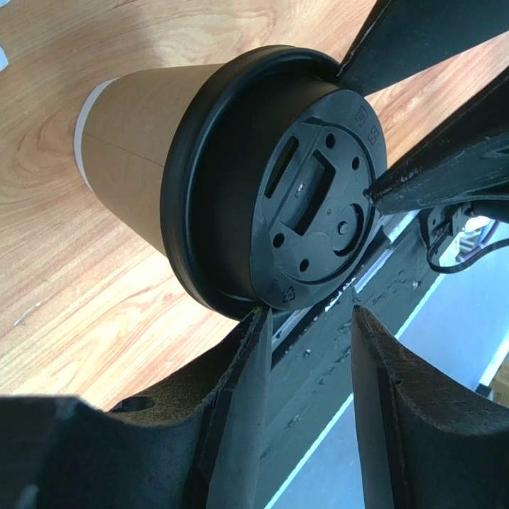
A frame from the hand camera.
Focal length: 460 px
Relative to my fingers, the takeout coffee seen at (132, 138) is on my left.
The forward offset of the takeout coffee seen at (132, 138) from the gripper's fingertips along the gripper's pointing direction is 0.04 m.
